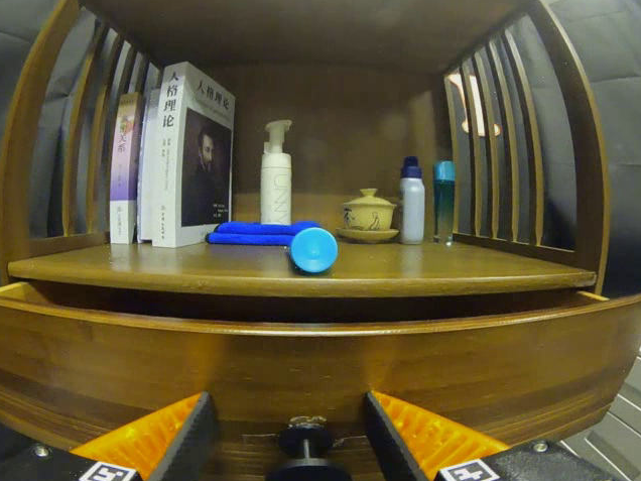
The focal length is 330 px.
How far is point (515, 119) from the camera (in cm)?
32.3
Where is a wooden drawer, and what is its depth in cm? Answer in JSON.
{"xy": [118, 366], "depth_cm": 14.3}
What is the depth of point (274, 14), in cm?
34.0
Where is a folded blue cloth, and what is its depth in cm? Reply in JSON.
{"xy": [254, 230], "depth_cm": 40.4}
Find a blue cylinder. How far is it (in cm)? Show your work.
Location: (313, 249)
Edge pixels: (288, 251), (338, 251)
Span in pixels = 338 - 288 = 50 px
Physical span ≈ 3.4 cm
Distance = focal length · physical span / span in pixels = 330 · 3.4 / 50 = 22.4 cm
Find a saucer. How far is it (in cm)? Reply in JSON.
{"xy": [368, 237], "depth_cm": 43.0}
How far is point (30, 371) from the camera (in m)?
0.15
